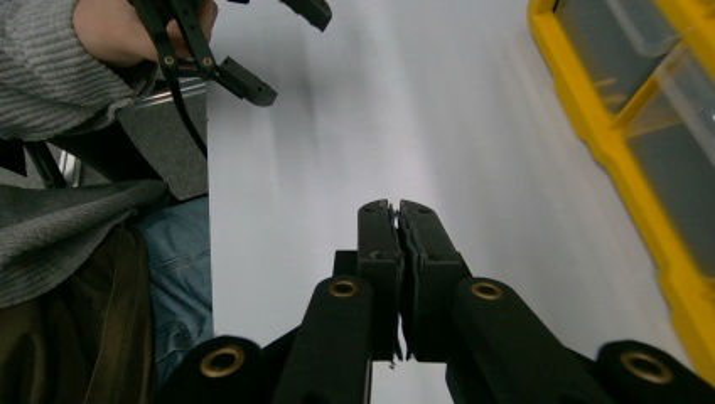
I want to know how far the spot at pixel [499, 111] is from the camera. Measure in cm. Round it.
31 cm, roughly.
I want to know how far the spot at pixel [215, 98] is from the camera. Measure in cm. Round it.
37 cm, roughly.
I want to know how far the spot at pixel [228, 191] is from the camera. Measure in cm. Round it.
33 cm, roughly.
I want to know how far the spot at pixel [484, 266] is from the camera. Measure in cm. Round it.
27 cm, roughly.
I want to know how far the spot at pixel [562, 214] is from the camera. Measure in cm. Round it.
27 cm, roughly.
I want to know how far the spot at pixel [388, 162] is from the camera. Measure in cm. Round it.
31 cm, roughly.
